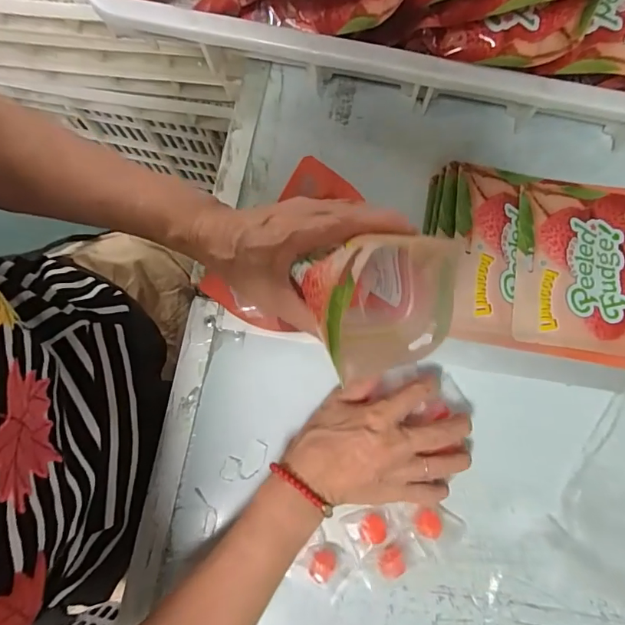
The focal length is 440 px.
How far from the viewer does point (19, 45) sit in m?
0.612

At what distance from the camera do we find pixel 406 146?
0.423 meters

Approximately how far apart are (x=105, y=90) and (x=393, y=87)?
0.471 m

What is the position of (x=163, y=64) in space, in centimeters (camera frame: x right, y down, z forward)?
(-20.1, -34.2, 61.3)

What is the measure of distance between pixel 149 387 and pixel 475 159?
0.377m

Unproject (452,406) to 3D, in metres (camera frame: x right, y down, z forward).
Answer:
(0.120, 0.079, 0.364)

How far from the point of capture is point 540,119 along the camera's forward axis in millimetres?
424

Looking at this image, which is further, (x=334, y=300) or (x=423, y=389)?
(x=423, y=389)

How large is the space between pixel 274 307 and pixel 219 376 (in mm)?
122

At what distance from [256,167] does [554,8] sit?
280 millimetres

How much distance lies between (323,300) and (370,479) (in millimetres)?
165

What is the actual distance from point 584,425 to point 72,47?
2.451 feet

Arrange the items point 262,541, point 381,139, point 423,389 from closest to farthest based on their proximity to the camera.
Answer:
point 262,541 < point 423,389 < point 381,139

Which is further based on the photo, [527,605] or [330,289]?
[527,605]

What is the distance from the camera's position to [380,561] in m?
0.351

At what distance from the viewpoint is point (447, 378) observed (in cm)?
38.1

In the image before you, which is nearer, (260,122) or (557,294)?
(557,294)

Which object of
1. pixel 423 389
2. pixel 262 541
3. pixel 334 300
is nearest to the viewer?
pixel 334 300

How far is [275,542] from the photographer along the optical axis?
12.21 inches

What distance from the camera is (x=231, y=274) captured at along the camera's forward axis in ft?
0.986

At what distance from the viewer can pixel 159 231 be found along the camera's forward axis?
1.016 feet

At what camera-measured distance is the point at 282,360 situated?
0.392 m

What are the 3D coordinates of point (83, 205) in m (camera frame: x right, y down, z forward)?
(-0.155, -0.074, 0.314)
